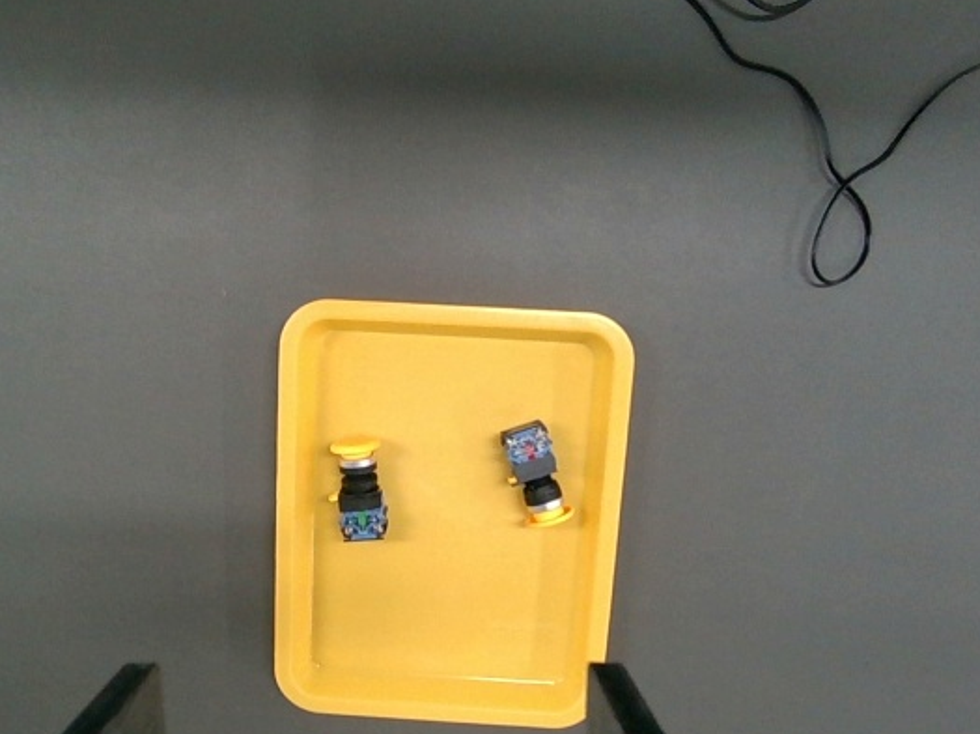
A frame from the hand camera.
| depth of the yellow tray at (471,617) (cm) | 59.8 |
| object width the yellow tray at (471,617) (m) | 0.264 |
